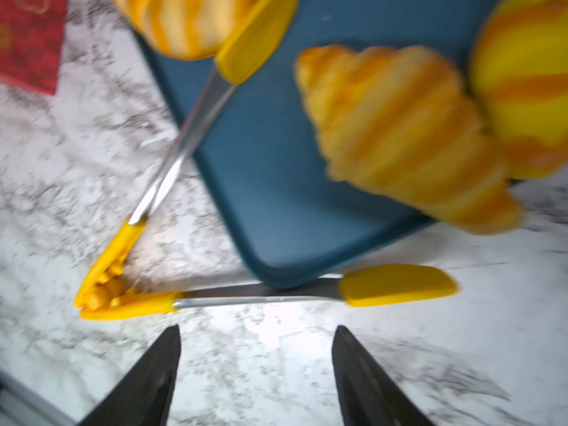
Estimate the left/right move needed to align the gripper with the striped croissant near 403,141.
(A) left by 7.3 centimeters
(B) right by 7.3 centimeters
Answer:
(B) right by 7.3 centimeters
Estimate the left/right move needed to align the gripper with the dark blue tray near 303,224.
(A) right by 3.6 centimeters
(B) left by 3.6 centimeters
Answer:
(A) right by 3.6 centimeters
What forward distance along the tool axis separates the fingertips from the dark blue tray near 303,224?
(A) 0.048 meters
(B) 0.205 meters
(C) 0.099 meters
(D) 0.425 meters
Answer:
(C) 0.099 meters
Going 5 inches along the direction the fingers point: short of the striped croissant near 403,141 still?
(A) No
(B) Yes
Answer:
(A) No
